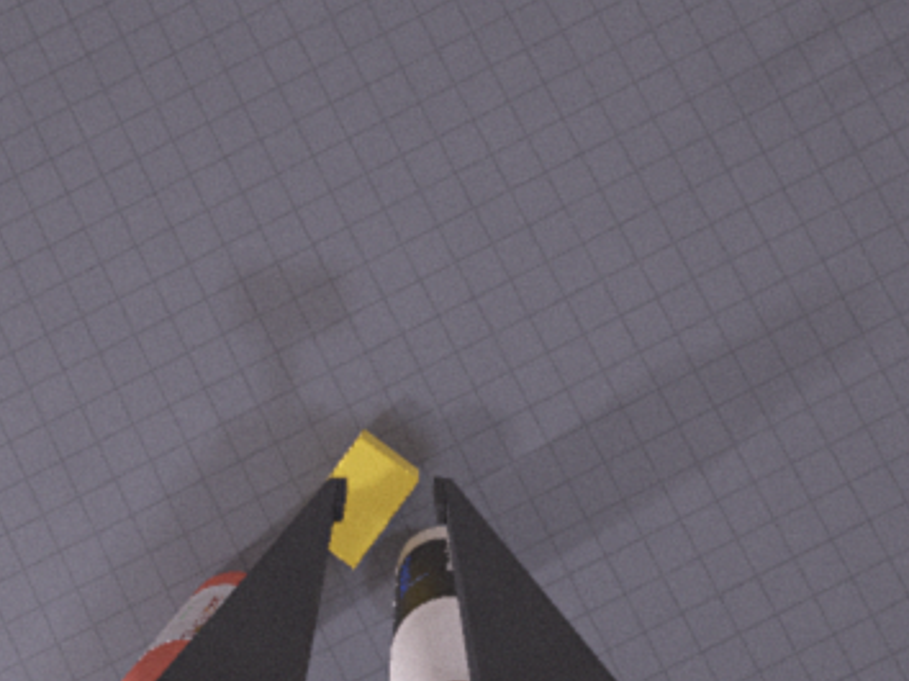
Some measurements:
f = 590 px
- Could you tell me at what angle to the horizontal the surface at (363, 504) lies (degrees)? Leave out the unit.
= 0
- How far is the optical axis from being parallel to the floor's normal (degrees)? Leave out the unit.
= 4
